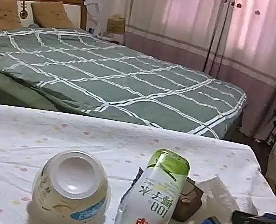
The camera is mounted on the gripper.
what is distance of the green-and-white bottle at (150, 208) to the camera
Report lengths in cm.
25 centimeters.
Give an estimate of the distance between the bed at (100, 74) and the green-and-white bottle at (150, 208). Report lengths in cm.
140 centimeters.
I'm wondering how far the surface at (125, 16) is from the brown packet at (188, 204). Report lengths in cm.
355 centimeters.
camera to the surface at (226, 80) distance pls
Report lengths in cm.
299 centimeters.
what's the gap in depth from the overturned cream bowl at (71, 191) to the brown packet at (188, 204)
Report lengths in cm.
8 centimeters.
